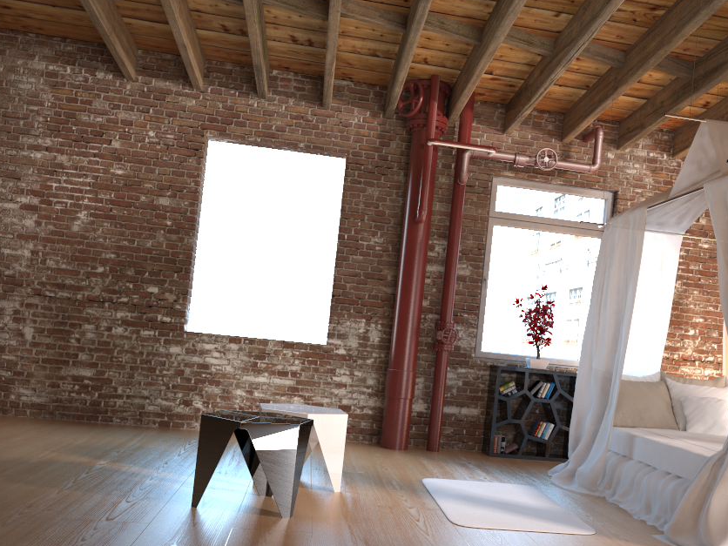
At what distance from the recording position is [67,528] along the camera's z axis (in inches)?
137

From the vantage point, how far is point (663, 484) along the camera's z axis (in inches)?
179

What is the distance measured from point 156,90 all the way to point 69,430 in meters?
3.10

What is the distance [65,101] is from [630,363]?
17.8ft

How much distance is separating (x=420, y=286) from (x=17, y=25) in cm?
416

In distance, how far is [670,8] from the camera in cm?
534

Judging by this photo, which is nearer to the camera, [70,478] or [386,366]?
[70,478]

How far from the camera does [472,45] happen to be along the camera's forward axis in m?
6.34

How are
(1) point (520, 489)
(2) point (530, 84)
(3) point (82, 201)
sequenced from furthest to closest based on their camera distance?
1. (3) point (82, 201)
2. (2) point (530, 84)
3. (1) point (520, 489)

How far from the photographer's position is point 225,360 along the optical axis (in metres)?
7.13

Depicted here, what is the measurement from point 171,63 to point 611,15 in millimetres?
4067

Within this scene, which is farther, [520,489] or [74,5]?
[74,5]

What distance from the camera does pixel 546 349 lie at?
7.45m

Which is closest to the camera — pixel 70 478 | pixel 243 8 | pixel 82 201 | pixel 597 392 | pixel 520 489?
pixel 70 478

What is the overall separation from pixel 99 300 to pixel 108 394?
2.77 feet

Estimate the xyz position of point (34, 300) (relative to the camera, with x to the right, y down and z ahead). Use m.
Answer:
(-2.89, 0.26, 7.06)

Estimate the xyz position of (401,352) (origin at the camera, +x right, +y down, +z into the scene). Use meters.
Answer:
(0.34, 0.72, 6.94)

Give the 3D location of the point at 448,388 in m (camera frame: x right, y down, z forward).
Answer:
(0.82, 1.11, 7.25)

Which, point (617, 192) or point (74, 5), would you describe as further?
point (617, 192)

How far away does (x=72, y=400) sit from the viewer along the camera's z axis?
701 centimetres

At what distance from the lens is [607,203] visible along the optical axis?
299 inches

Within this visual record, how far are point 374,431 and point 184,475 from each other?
2.60m

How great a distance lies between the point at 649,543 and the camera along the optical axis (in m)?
3.99
